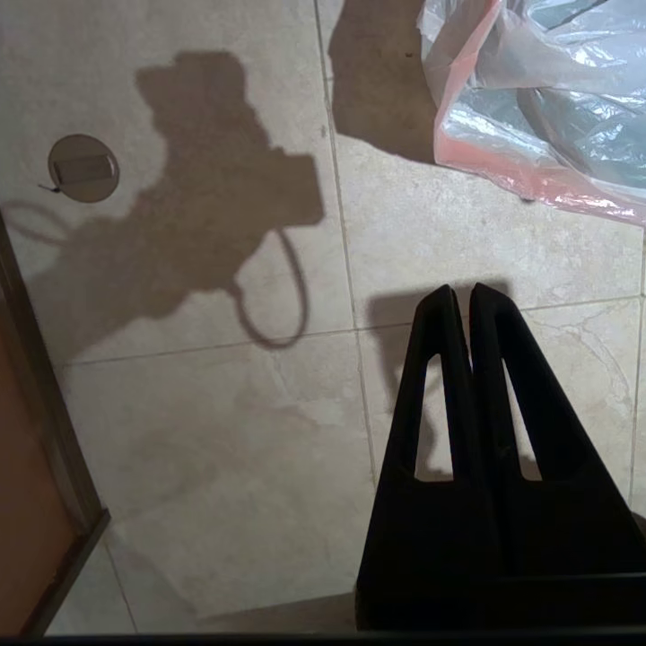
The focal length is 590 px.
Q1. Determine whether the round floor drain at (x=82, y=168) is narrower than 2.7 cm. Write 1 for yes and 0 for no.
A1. 0

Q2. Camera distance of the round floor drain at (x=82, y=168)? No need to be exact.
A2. About 52 cm

